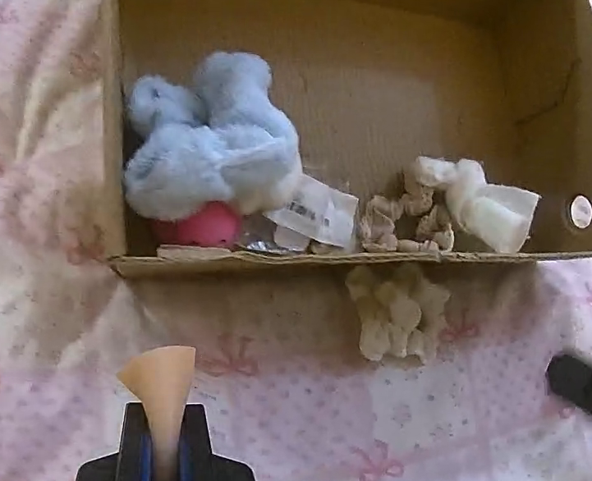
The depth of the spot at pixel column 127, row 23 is 269 mm.
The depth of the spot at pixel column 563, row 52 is 290 mm.
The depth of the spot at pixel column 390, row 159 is 305 mm.
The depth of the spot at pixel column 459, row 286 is 288 mm.
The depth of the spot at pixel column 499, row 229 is 253 mm.
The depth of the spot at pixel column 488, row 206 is 263 mm.
